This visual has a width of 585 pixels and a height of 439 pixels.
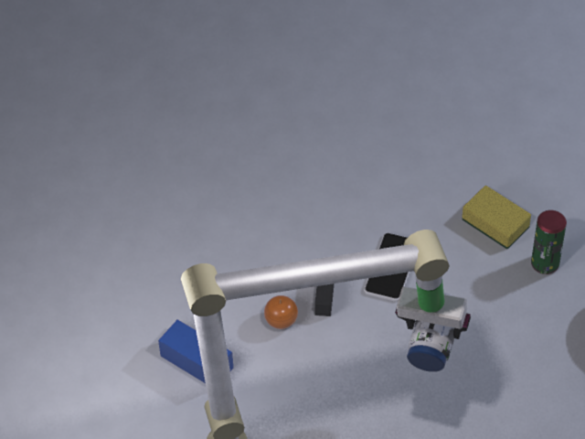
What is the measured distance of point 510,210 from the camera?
3338mm

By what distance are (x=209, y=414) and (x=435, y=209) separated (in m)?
0.678

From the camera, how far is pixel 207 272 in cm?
268.1

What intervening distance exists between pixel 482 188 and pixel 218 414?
29.43 inches

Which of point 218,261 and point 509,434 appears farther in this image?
point 218,261

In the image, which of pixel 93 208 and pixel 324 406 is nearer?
pixel 324 406

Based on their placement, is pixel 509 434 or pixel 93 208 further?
pixel 93 208

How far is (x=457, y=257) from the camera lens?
3.324 metres

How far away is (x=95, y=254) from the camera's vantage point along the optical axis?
334.5 cm

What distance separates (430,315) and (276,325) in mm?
408

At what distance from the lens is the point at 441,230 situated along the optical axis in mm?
3364

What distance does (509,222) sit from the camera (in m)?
3.321

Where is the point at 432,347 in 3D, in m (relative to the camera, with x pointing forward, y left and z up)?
(2.916, -0.230, -0.210)

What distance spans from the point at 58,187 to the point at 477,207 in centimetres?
80.8

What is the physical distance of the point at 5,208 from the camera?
11.205 feet

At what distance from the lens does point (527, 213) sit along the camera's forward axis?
3333mm

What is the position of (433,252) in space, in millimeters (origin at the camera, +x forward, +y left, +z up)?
(2742, -217, -51)
